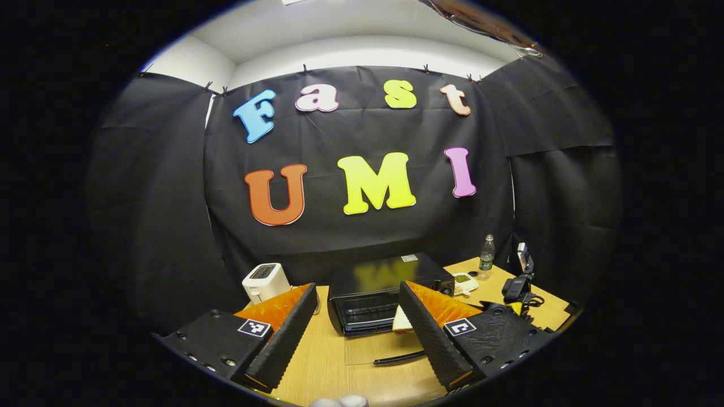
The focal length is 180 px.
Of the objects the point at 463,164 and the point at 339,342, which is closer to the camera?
the point at 339,342

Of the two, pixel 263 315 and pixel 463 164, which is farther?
pixel 463 164

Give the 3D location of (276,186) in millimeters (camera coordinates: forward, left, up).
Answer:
(709, 355, 104)

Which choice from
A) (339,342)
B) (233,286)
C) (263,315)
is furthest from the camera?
(233,286)

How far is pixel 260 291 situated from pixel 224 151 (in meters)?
0.738

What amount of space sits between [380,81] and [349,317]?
1.159 meters

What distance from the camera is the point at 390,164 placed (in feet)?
2.460

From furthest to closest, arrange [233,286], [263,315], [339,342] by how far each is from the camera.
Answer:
[233,286], [339,342], [263,315]

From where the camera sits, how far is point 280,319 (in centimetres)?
7.9

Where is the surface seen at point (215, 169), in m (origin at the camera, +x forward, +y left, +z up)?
(0.650, 0.695, 0.211)

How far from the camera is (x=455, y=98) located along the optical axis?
0.729 m

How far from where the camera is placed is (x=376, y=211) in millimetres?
745

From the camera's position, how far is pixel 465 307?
84mm

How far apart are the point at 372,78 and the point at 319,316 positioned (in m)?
1.226

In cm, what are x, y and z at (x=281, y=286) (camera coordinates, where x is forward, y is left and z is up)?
(54.5, 27.8, -32.0)

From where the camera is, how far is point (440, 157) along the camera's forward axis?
75.6 cm

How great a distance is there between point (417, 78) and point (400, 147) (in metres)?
0.539

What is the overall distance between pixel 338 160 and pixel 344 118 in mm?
232

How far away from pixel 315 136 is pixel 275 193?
13.08 inches

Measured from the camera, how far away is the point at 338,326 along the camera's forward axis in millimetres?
365

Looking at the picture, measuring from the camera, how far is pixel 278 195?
0.710 meters

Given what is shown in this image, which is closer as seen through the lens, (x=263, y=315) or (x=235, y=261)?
(x=263, y=315)

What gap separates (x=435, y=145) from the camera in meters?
0.751
